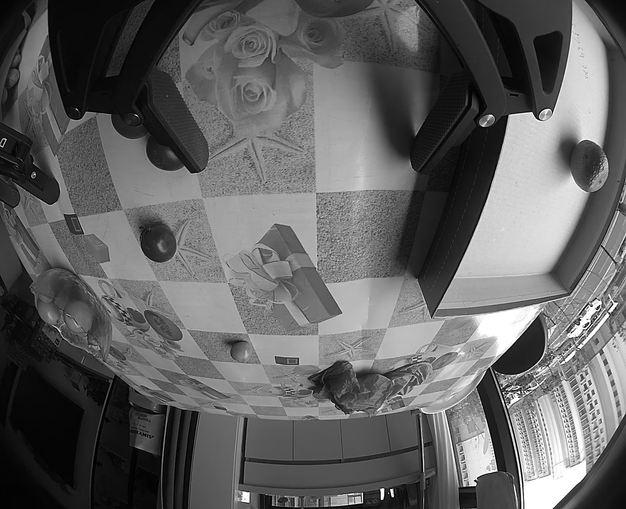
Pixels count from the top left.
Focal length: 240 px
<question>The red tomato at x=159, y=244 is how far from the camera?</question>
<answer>around 12.2 cm</answer>
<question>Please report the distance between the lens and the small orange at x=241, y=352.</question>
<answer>around 20.0 cm</answer>
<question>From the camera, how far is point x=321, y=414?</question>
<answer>around 38.9 cm</answer>
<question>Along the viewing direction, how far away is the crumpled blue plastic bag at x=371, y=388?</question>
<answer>around 23.6 cm</answer>
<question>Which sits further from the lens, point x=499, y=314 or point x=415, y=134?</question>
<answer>point x=499, y=314</answer>
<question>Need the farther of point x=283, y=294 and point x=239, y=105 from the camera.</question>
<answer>point x=283, y=294</answer>
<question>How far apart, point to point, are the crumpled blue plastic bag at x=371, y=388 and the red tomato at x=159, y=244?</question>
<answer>around 25.9 cm</answer>
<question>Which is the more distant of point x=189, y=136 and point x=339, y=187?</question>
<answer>point x=339, y=187</answer>
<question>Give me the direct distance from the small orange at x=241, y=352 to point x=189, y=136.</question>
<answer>around 18.7 cm</answer>
